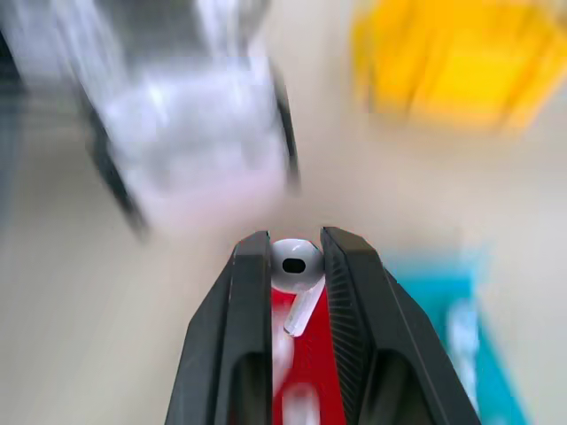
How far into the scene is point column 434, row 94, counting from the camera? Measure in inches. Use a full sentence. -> Point column 434, row 94 lies at roughly 12.5 in from the camera.
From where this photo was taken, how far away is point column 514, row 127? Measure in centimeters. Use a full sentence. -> Point column 514, row 127 appears at a camera distance of 33.7 cm.
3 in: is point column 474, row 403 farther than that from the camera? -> Yes
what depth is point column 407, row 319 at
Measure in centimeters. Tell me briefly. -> Point column 407, row 319 is at a depth of 6.4 cm.
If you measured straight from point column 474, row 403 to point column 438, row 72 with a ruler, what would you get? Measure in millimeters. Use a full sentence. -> The segment joining point column 474, row 403 and point column 438, row 72 has a length of 251 mm.
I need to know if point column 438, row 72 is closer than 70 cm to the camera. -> Yes
